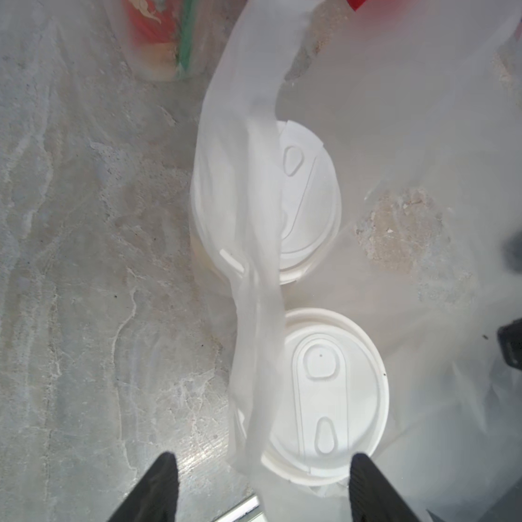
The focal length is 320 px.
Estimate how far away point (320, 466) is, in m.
0.157
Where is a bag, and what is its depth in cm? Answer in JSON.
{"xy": [436, 180], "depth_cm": 44.2}
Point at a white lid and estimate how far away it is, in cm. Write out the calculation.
Position in the image: (333, 415)
Opposite edges: (286, 392), (387, 409)
Span in pixels = sqrt((387 - 286)**2 + (409 - 392)**2) = 102 px
True span ~ 5.5 cm
Depth = focal length * true span / span in pixels = 320 * 5.5 / 102 = 17.3 cm
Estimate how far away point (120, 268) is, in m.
0.309
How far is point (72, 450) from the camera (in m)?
0.285
